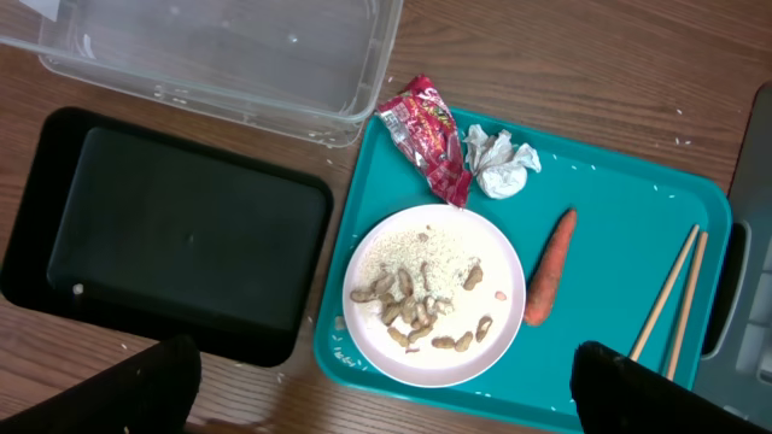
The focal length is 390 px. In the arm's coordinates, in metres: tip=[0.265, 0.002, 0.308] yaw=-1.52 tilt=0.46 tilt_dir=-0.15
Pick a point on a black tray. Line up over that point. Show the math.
Black tray: at (170, 224)
Going straight down, the gripper lands at: (357, 251)
Error right in the picture ≈ -0.188 m
Error up in the picture ≈ 0.025 m
Picture right, in the arm's axes = (cos(yaw), sin(yaw)) = (cos(-1.52), sin(-1.52)) = (0.051, -0.999)
Picture up, in the arm's axes = (-sin(yaw), cos(yaw)) = (0.999, 0.051)
Move = error right · picture right + error up · picture up = -0.188 · (0.051, -0.999) + 0.025 · (0.999, 0.051) = (0.015, 0.189) m
Target = tip + move = (0.265, 0.002) + (0.015, 0.189) = (0.280, 0.191) m
Distance to move = √(0.015² + 0.189²) = 0.190 m
Already lined up (within 0.02 m)? 0.190 ≥ 0.02, so no
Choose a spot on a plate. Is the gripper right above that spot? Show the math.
Plate: at (460, 367)
Going straight down, the gripper lands at: (357, 251)
Error right in the picture ≈ 0.108 m
Error up in the picture ≈ -0.122 m
Picture right, in the arm's axes = (cos(yaw), sin(yaw)) = (cos(-1.52), sin(-1.52)) = (0.051, -0.999)
Picture up, in the arm's axes = (-sin(yaw), cos(yaw)) = (0.999, 0.051)
Move = error right · picture right + error up · picture up = 0.108 · (0.051, -0.999) + (-0.122) · (0.999, 0.051) = (-0.116, -0.114) m
Target = tip + move = (0.265, 0.002) + (-0.116, -0.114) = (0.149, -0.112) m
Distance to move = √((-0.116)² + (-0.114)²) = 0.163 m
Lined up (within 0.02 m)? 0.163 ≥ 0.02, so no
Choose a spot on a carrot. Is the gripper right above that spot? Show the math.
Carrot: at (543, 291)
Going straight down, the gripper lands at: (357, 251)
Error right in the picture ≈ 0.189 m
Error up in the picture ≈ -0.040 m
Picture right, in the arm's axes = (cos(yaw), sin(yaw)) = (cos(-1.52), sin(-1.52)) = (0.051, -0.999)
Picture up, in the arm's axes = (-sin(yaw), cos(yaw)) = (0.999, 0.051)
Move = error right · picture right + error up · picture up = 0.189 · (0.051, -0.999) + (-0.040) · (0.999, 0.051) = (-0.030, -0.191) m
Target = tip + move = (0.265, 0.002) + (-0.030, -0.191) = (0.235, -0.189) m
Distance to move = √((-0.030)² + (-0.191)²) = 0.193 m
Lined up (within 0.02 m)? 0.193 ≥ 0.02, so no
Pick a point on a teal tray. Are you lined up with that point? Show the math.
Teal tray: at (639, 200)
Going straight down, the gripper lands at: (357, 251)
Error right in the picture ≈ 0.312 m
Error up in the picture ≈ 0.055 m
Picture right, in the arm's axes = (cos(yaw), sin(yaw)) = (cos(-1.52), sin(-1.52)) = (0.051, -0.999)
Picture up, in the arm's axes = (-sin(yaw), cos(yaw)) = (0.999, 0.051)
Move = error right · picture right + error up · picture up = 0.312 · (0.051, -0.999) + 0.055 · (0.999, 0.051) = (0.071, -0.309) m
Target = tip + move = (0.265, 0.002) + (0.071, -0.309) = (0.336, -0.307) m
Distance to move = √(0.071² + (-0.309)²) = 0.317 m
Lined up (within 0.02 m)? 0.317 ≥ 0.02, so no
